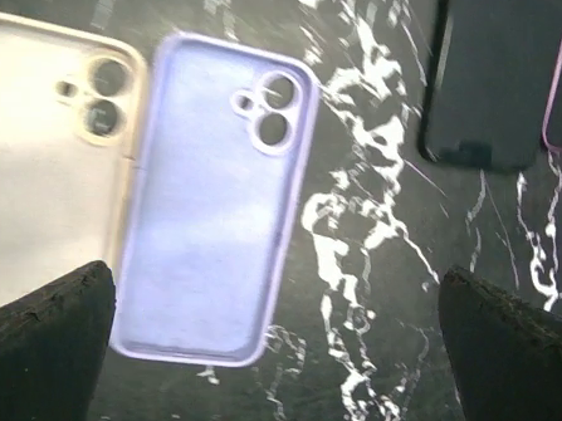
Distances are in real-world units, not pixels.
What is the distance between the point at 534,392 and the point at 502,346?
1.4cm

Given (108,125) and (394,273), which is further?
(394,273)

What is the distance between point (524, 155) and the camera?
30.2cm

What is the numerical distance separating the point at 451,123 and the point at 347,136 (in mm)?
59

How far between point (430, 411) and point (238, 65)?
0.741 ft

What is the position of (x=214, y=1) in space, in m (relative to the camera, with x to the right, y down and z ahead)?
(-0.030, -0.095, 0.247)

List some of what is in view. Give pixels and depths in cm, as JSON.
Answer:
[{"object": "lavender case", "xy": [206, 196], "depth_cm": 25.9}, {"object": "cream case", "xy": [23, 169], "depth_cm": 23.6}]

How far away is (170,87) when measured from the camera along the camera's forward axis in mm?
247

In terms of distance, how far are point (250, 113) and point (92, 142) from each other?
0.07 meters

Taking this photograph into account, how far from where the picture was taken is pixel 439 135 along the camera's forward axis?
0.942ft

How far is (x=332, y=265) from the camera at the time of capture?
0.938ft

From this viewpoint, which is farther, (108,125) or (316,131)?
(316,131)

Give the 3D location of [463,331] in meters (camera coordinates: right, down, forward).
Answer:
(0.044, 0.029, 0.130)

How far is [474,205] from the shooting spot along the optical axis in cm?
30.4

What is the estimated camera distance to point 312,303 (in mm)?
287

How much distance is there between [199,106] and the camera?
0.25 meters

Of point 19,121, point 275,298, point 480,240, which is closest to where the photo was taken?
point 19,121

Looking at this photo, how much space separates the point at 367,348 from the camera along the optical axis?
30.1 centimetres
